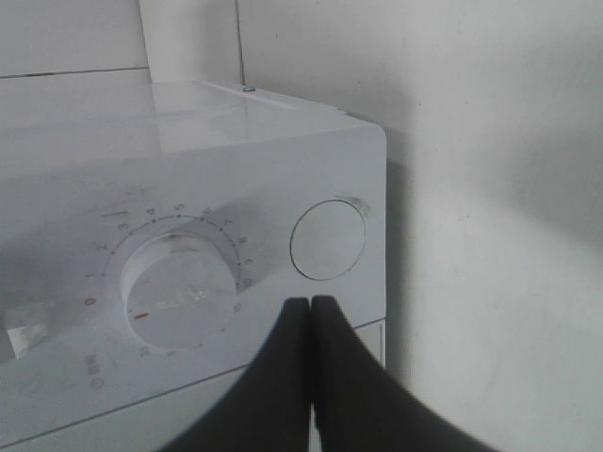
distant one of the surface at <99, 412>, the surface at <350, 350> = surface at <99, 412>
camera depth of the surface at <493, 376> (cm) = 17.5
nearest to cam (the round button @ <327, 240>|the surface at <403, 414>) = surface at <403, 414>
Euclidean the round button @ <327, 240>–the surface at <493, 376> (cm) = 7.9
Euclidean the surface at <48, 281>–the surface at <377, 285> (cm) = 13.0
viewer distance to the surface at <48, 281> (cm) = 15.3
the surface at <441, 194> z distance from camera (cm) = 19.1
